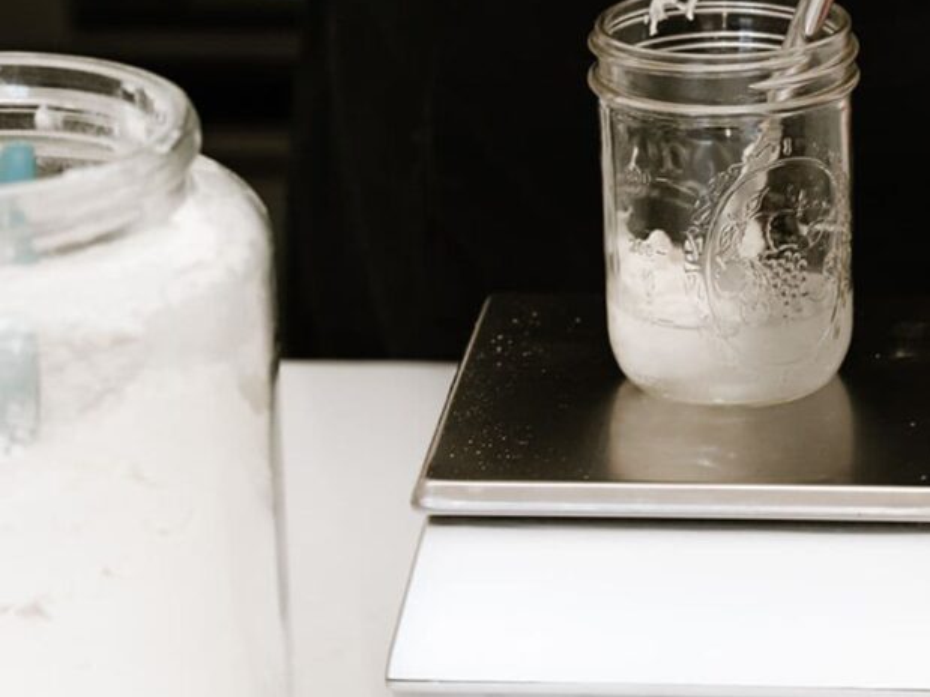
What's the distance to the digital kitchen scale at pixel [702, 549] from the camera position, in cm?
About 108.4 cm

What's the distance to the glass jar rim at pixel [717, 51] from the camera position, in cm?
About 118.0 cm

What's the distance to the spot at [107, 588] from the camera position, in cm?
About 96.2 cm

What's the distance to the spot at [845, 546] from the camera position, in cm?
About 107.9 cm

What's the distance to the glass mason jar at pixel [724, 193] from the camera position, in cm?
About 111.9 cm

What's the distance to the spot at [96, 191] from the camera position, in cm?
About 95.8 cm

